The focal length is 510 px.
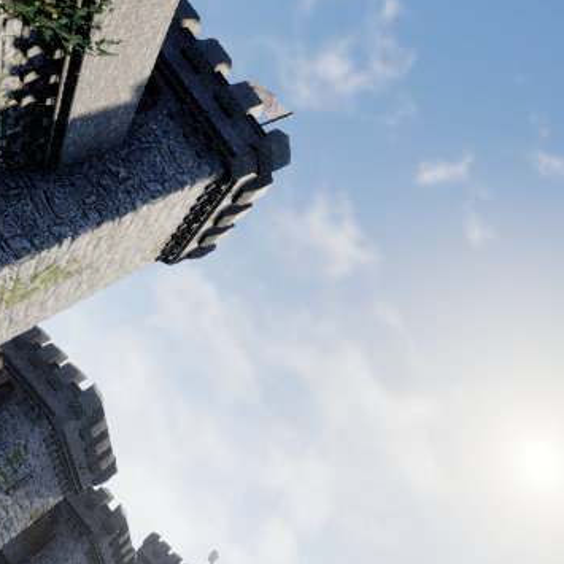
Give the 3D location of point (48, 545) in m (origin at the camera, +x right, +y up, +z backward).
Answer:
(-20.81, -23.02, -52.42)

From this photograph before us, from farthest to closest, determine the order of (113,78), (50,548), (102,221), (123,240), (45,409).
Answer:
(50,548), (45,409), (123,240), (102,221), (113,78)

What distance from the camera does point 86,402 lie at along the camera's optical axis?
128ft

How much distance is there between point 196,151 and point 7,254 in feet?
25.9

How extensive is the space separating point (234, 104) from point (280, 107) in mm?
5755

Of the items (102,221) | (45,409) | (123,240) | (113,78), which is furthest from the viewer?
(45,409)

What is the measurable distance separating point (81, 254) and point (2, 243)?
347 cm

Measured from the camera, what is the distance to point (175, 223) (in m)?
24.3

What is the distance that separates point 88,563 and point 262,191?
152 ft

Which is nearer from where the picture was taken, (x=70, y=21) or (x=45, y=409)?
(x=70, y=21)

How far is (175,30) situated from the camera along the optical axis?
72.6 ft

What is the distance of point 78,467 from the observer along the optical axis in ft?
142

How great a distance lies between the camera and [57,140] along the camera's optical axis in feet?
54.4

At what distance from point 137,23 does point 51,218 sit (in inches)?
293

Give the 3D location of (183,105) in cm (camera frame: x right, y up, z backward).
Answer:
(-416, 761, -2111)

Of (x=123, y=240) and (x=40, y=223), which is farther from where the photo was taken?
(x=123, y=240)

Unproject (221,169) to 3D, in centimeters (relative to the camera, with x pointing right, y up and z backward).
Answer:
(-255, 498, -2145)

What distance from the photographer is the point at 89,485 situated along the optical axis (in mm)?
45962

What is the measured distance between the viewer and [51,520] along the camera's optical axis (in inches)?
2159

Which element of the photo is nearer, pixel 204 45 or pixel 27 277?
pixel 27 277

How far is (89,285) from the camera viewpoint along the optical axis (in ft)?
81.8

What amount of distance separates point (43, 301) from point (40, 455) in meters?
21.4

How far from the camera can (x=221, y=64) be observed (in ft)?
72.7
